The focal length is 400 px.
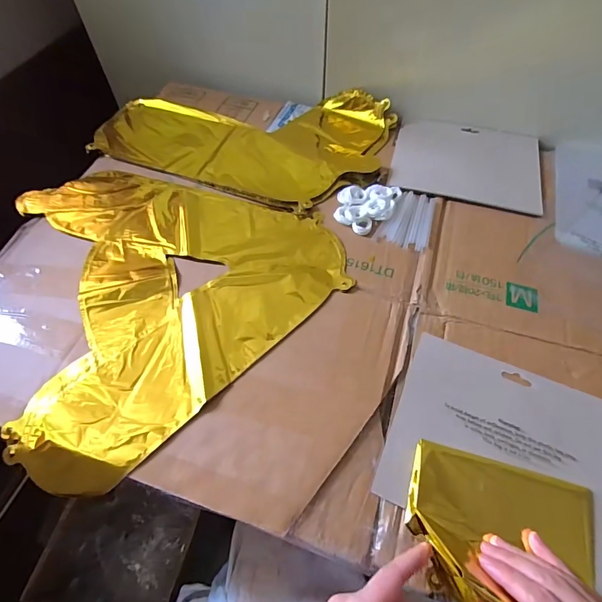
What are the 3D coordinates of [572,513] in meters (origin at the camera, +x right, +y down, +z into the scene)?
(0.219, 0.172, 0.323)

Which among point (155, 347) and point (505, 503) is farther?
point (155, 347)

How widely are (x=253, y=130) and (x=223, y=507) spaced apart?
50.7 centimetres

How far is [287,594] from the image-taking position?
1.422 feet

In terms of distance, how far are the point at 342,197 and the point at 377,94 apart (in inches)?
11.56

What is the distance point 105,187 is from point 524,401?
1.836 feet

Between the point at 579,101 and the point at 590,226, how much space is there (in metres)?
0.206

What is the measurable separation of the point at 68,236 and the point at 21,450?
251 mm

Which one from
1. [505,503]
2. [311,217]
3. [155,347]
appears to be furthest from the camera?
[311,217]

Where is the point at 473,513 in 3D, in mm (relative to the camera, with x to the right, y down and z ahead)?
(141, 174, 327)

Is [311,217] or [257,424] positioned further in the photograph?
[311,217]

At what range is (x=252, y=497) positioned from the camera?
0.332m

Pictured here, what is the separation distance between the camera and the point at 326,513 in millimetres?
331

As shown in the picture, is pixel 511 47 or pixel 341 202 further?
pixel 511 47

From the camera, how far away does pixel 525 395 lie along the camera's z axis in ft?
1.240

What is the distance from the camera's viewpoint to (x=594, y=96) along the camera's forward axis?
1.820 ft

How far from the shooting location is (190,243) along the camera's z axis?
1.562 feet

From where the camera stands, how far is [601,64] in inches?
21.20

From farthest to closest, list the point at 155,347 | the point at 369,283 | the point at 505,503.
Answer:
1. the point at 369,283
2. the point at 155,347
3. the point at 505,503

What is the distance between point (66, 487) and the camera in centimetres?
35.0

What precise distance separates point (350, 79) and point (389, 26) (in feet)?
0.309

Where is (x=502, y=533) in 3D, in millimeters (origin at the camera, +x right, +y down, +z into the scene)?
(163, 187, 322)

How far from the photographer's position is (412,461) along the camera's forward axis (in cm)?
34.6
